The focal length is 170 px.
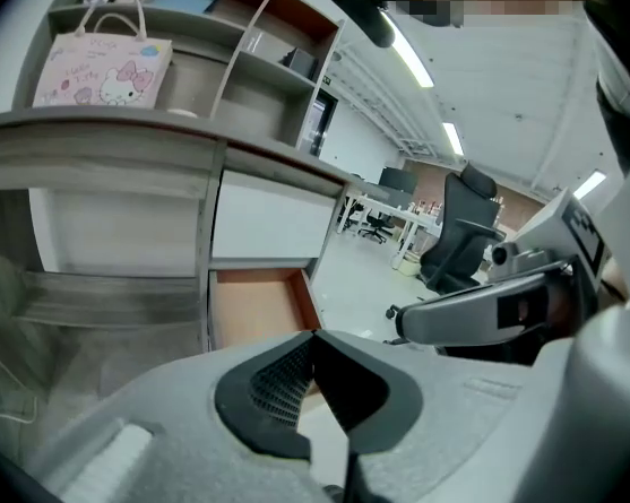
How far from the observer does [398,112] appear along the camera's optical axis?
261.6 cm

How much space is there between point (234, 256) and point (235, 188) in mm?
98

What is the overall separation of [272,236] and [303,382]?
0.689 ft

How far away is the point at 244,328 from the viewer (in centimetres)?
28.2

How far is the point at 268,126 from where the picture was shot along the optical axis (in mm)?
498

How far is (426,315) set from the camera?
0.269 ft

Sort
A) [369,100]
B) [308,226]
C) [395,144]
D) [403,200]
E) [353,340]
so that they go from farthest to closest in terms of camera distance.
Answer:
1. [395,144]
2. [369,100]
3. [403,200]
4. [308,226]
5. [353,340]

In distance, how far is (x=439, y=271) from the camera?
0.730 meters

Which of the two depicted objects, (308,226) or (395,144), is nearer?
(308,226)

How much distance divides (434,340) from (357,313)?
1.160m

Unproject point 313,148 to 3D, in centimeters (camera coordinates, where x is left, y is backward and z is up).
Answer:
(2.1, -316.9, 211.0)

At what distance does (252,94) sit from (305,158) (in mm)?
501

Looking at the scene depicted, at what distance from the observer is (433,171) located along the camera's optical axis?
3.839 metres

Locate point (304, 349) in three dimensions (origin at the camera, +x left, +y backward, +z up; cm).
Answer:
(0.6, -9.2, -5.8)

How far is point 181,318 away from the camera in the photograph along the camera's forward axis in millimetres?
364

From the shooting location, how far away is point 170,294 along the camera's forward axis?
1.316 ft

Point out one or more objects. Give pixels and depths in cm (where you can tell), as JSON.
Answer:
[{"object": "drawer", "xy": [257, 305], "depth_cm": 32.2}, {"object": "pink bag", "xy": [102, 64]}]

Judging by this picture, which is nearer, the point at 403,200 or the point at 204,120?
the point at 204,120
